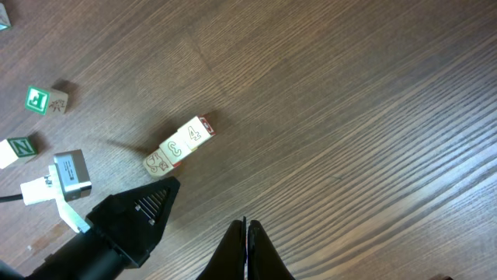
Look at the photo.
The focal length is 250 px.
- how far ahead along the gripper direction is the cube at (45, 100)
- The cube at (45, 100) is 22.9 cm ahead.
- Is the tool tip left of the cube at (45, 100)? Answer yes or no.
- no
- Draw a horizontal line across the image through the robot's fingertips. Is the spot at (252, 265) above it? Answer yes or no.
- No.
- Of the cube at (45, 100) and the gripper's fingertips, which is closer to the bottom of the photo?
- The gripper's fingertips are closer to the bottom edge than the cube at (45, 100).
